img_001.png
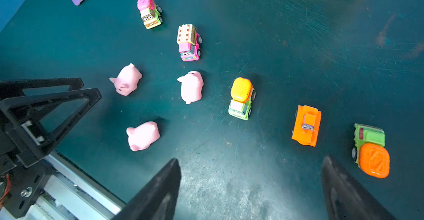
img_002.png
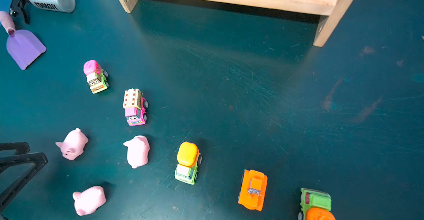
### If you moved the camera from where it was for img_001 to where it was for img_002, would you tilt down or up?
Up

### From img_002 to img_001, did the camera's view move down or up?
Down

